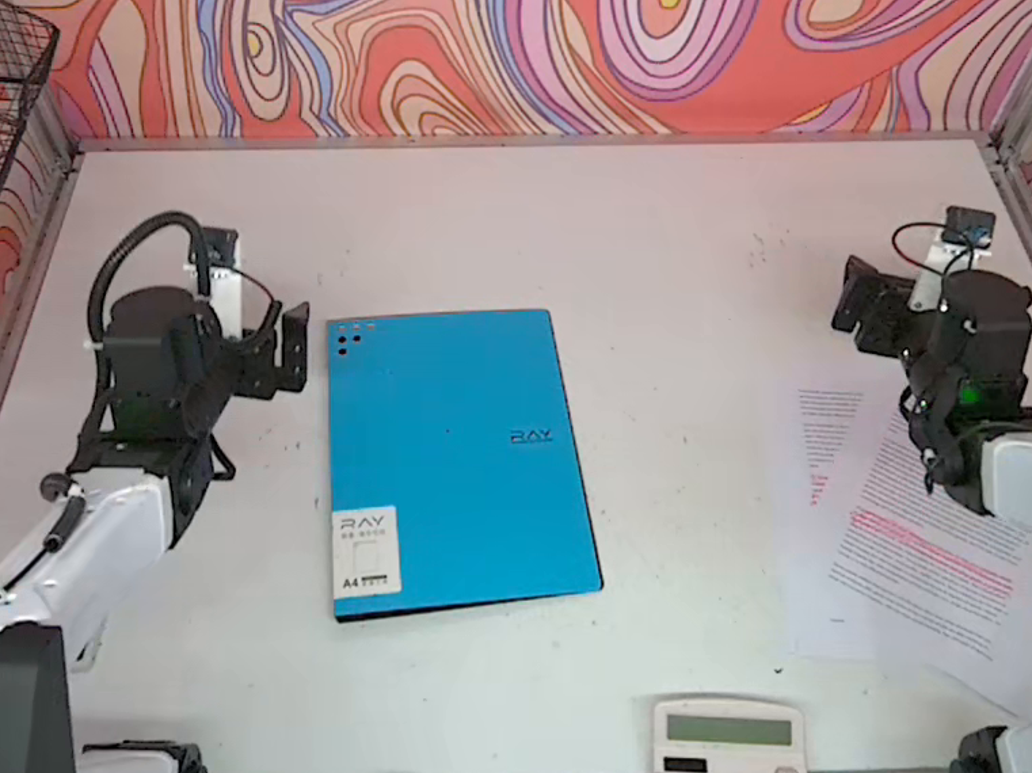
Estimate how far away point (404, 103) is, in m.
1.236
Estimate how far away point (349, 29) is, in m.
1.156
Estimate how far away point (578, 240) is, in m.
1.300
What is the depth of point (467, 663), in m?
0.842
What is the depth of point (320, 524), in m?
0.916
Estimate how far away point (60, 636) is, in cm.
45.3
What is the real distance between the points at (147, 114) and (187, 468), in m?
0.700
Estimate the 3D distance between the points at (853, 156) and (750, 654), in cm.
66.8
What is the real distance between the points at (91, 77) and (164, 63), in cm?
9.4
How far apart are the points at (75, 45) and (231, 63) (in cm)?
17.6
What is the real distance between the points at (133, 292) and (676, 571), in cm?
52.8
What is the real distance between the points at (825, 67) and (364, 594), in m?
0.807
